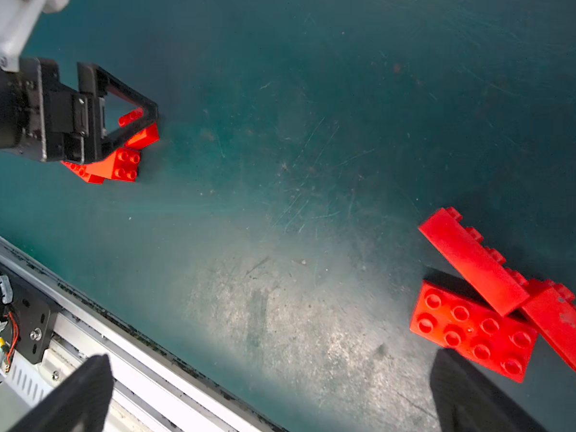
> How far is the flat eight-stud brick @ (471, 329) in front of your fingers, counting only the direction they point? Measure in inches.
3.2in in the pointing direction.
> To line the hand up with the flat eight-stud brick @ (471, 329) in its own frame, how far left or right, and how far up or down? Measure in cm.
You'd move 13.6cm right and 7.8cm down.
